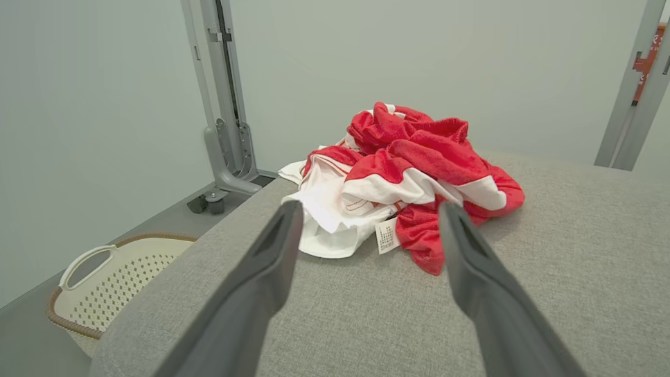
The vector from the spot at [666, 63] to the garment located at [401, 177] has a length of 27 inches.
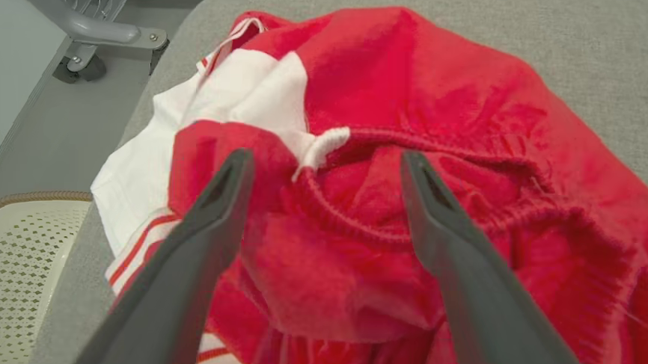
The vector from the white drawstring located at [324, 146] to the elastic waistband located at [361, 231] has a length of 1 inch.
